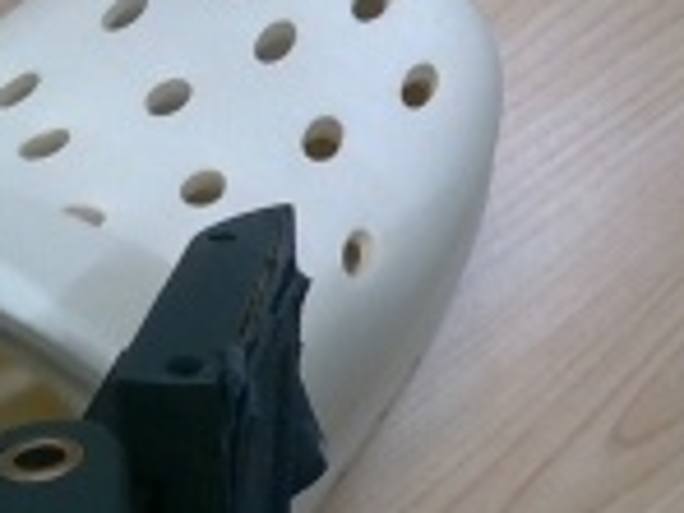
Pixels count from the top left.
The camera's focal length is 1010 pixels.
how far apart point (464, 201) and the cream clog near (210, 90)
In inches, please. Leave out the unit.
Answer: 1.9
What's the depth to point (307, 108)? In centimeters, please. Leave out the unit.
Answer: 16.8
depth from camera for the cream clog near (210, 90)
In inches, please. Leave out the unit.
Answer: 6.6
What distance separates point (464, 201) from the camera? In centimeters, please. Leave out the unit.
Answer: 17.6
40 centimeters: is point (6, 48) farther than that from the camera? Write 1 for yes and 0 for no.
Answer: 0
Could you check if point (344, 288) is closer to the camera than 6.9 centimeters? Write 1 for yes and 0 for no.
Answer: 0
